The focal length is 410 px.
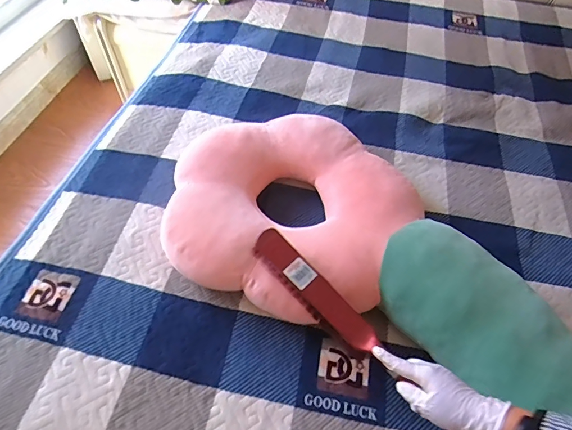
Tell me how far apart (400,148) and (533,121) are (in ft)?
1.49

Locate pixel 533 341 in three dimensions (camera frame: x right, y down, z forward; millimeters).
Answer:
(410, 210, 647)

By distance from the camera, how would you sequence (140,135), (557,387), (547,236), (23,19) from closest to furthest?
(557,387)
(547,236)
(140,135)
(23,19)

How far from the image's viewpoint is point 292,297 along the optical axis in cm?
72.5

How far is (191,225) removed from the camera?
81.3 cm

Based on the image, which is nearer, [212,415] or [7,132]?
[212,415]

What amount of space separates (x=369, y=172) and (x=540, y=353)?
465 mm

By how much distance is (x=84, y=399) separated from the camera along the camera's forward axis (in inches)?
27.70

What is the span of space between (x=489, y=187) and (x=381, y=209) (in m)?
0.37

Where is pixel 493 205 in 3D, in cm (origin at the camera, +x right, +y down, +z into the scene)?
(49.9, -2.3, 94.5)

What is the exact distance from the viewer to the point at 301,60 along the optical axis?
1281 mm

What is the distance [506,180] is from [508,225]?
16.4cm

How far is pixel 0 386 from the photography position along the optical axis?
28.56 inches

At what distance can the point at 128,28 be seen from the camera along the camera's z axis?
1728 millimetres

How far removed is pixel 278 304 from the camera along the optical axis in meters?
0.74

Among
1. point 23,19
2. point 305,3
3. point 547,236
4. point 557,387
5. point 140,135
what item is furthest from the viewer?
point 23,19

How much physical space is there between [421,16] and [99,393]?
1502mm

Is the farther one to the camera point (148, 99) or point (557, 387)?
point (148, 99)

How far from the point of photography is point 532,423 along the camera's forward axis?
0.45m

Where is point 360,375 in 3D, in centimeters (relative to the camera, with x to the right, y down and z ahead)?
(13.4, 28.6, 72.2)

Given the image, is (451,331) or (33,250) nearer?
(451,331)

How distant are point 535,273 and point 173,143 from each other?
904 mm

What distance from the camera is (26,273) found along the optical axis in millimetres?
861
